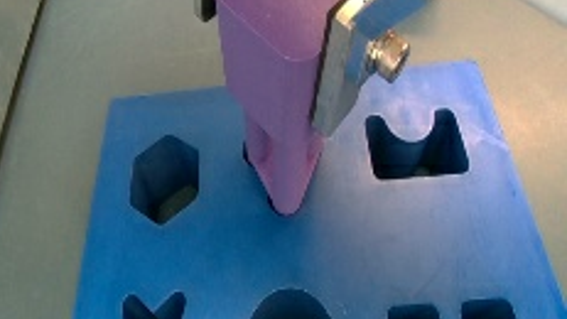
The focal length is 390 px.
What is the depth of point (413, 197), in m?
0.197
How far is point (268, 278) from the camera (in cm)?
18.6
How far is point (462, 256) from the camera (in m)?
0.182
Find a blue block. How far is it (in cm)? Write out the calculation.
Position in the image: (403, 234)
Edges: (87, 251), (543, 251)
Span in the image = 543 − 87 = 456 px
Physical span ≈ 22.5 cm
Depth = focal length × physical span / span in the image = 390 × 22.5 / 456 = 19.2 cm
